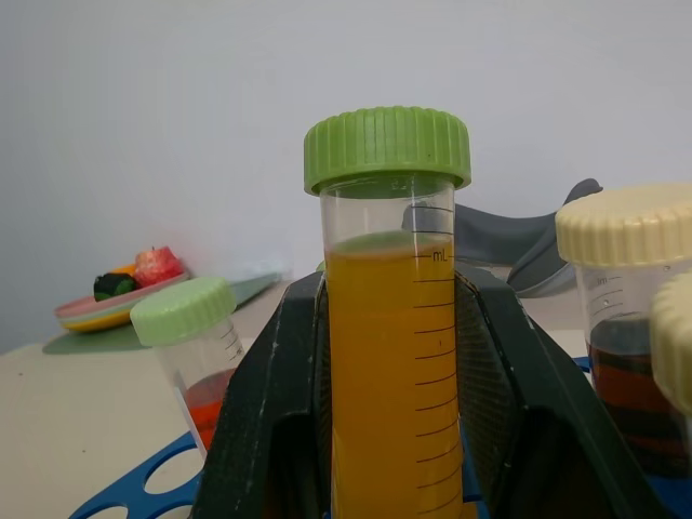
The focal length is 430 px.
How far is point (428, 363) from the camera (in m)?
0.083
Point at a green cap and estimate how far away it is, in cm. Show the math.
Pixel: (184, 310)
Edge pixels: (135, 330), (231, 291)
Span in pixels = sqrt((231 - 135)^2 + (330 - 291)^2) = 104 px
True span: about 3.3 cm
Distance from the camera = focal length * true span / span in pixels = 430 * 3.3 / 104 = 13.6 cm
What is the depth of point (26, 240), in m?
0.893
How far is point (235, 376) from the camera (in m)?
0.064
